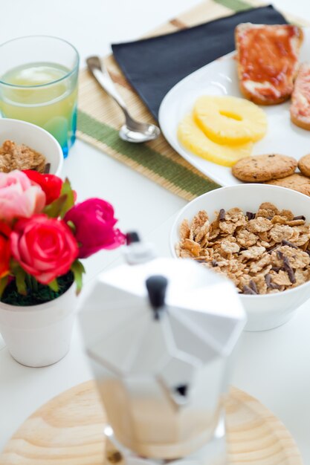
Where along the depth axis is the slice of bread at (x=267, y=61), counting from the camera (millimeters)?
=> 1022
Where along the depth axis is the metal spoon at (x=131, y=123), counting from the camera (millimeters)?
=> 967
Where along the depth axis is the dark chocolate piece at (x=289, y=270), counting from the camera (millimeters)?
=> 755
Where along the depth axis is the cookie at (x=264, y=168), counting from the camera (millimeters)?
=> 881
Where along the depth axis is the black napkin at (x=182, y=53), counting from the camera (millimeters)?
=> 1073
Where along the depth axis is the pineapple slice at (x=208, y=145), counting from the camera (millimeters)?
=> 921
